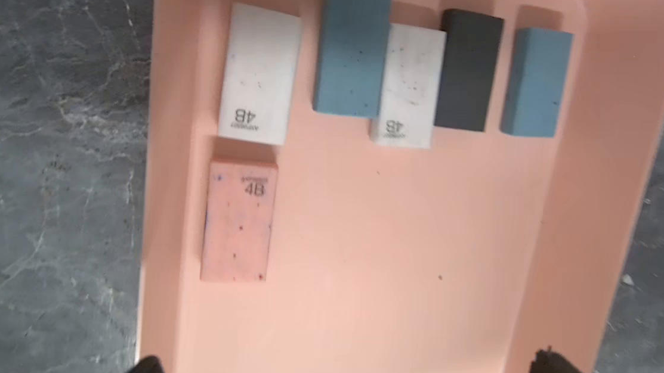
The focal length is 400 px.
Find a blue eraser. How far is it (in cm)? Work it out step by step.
Location: (354, 16)
Edges: (318, 46), (386, 54)
Span in the image = sqrt((386 - 318)**2 + (54 - 46)**2) = 68 px
Physical span ~ 2.5 cm
Depth = focal length * physical span / span in the image = 400 * 2.5 / 68 = 14.7 cm
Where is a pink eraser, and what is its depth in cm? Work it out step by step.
Location: (242, 183)
Edges: (233, 281), (244, 162)
Span in the image = sqrt((244 - 233)**2 + (281 - 162)**2) = 120 px
Physical span ~ 4.3 cm
Depth = focal length * physical span / span in the image = 400 * 4.3 / 120 = 14.3 cm
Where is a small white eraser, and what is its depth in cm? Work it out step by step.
Location: (262, 56)
Edges: (224, 69), (293, 79)
Span in the image = sqrt((293 - 224)**2 + (79 - 69)**2) = 70 px
Physical span ~ 2.3 cm
Depth = focal length * physical span / span in the image = 400 * 2.3 / 70 = 13.1 cm
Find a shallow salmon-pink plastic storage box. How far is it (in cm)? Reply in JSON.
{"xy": [349, 372], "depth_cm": 18.6}
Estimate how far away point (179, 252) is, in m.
0.15
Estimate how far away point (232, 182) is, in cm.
14.6
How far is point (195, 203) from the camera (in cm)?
14.9
